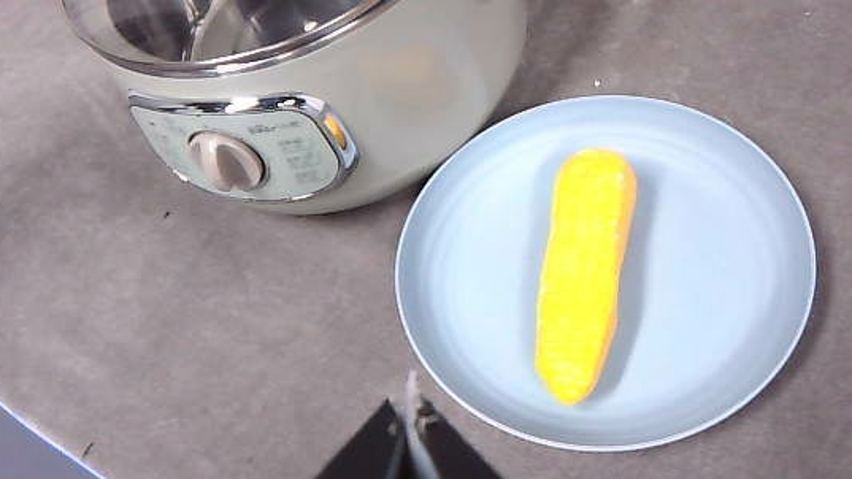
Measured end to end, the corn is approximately 13 cm.
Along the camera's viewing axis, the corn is 34 cm out.
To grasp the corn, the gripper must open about 4 cm.
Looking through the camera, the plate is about 37 cm away.
